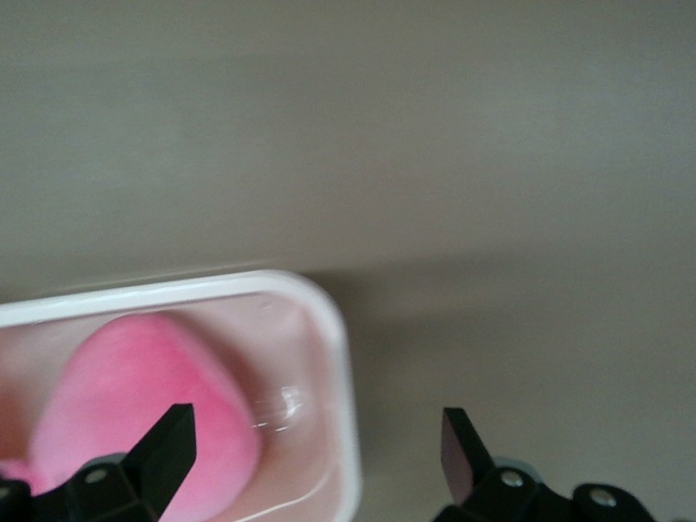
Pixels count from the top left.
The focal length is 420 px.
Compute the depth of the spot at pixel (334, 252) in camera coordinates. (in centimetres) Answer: 45
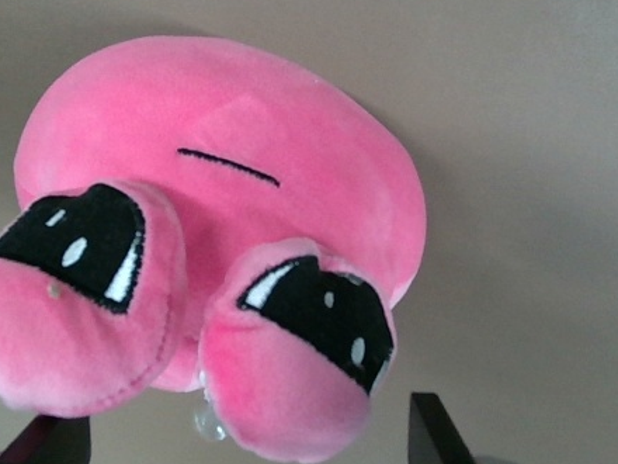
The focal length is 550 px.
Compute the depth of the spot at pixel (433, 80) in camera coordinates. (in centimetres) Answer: 29
